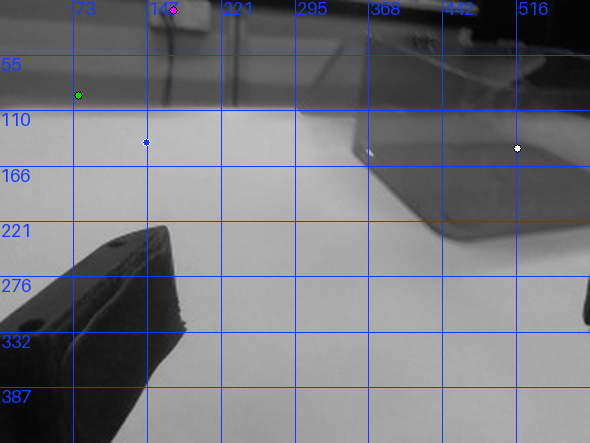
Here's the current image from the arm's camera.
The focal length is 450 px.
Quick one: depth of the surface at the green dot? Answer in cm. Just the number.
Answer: 136.9
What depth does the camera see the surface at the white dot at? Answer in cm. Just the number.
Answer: 24.7
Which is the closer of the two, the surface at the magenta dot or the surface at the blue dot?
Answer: surface at the blue dot
